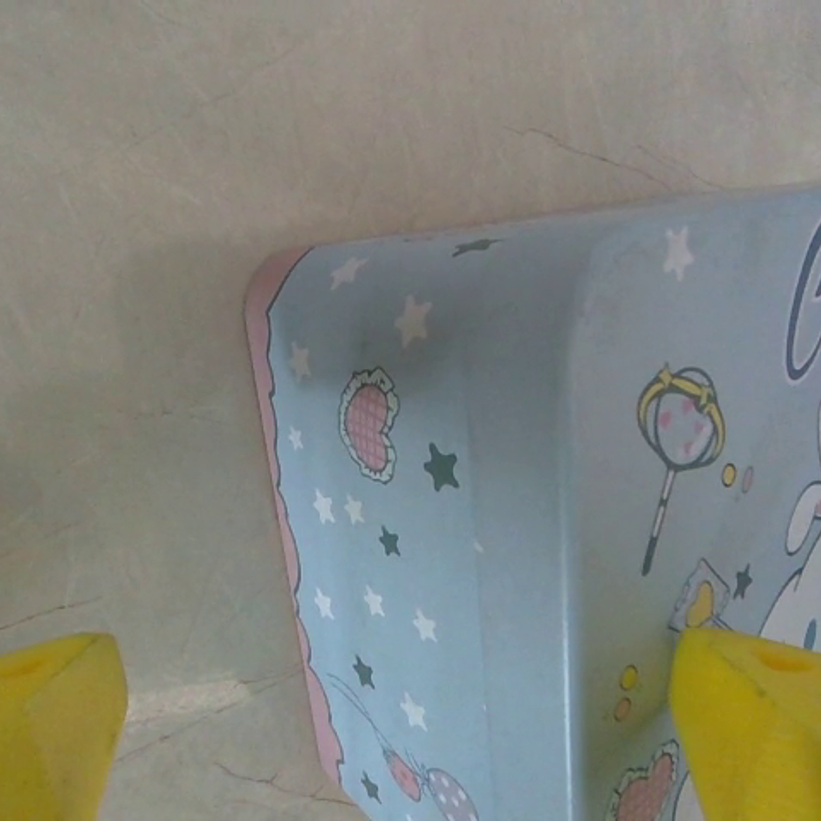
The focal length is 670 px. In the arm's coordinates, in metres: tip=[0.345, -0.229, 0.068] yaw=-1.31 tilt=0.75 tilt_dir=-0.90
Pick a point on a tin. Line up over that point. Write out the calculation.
Tin: pixel (536, 513)
Where the gripper would land: (394, 666)
Gap right in the image ≈ 0.000 m
Gap up in the image ≈ 0.028 m
Image right, in the arm's axes = (cos(yaw), sin(yaw)) = (cos(-1.31), sin(-1.31)) = (0.258, -0.966)
Image up, in the arm's axes = (-sin(yaw), cos(yaw)) = (0.966, 0.258)
Move = gap right × image right + gap up × image up = 0.000 × (0.258, -0.966) + 0.028 × (0.966, 0.258) = (0.027, 0.007) m
New position = tip + move = (0.345, -0.229) + (0.027, 0.007) = (0.372, -0.222) m
Distance to move = √(0.027² + 0.007²) = 0.028 m
Lined up before moving (within 0.02 m)? 0.028 ≥ 0.02, so no
